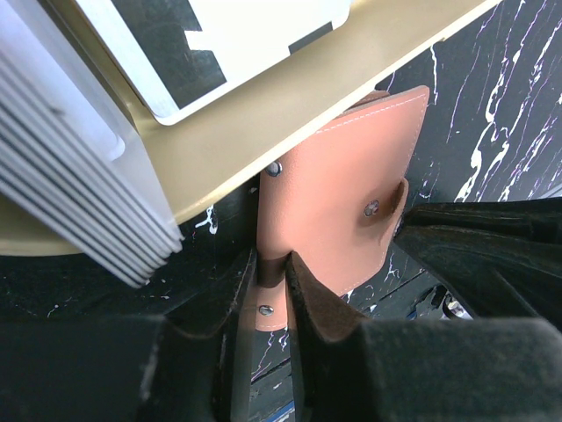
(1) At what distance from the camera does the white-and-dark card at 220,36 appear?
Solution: 7.3 cm.
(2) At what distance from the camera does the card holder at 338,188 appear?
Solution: 13.5 cm.
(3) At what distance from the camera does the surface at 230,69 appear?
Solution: 7.8 cm.
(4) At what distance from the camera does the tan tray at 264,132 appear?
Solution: 7.2 cm.
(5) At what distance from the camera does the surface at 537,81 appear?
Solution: 24.8 cm.
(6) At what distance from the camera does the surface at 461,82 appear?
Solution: 18.5 cm.
